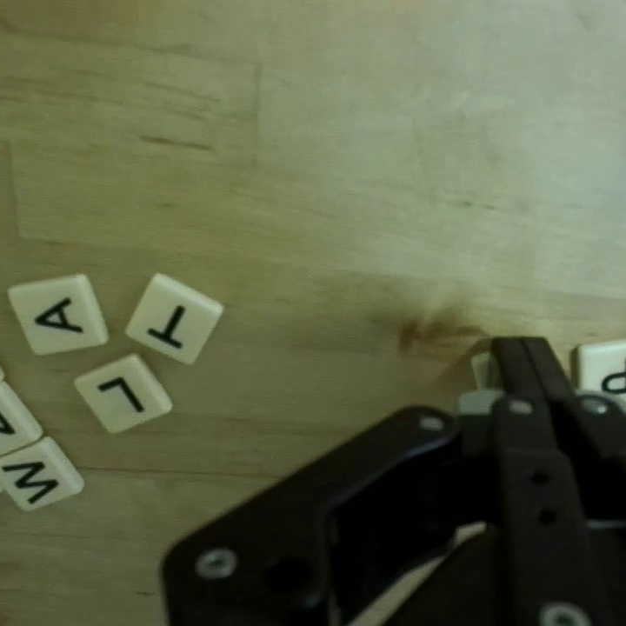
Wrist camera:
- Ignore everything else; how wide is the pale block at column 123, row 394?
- Approximately 1.9 cm.
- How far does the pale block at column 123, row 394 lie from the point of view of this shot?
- Approximately 17.0 cm.
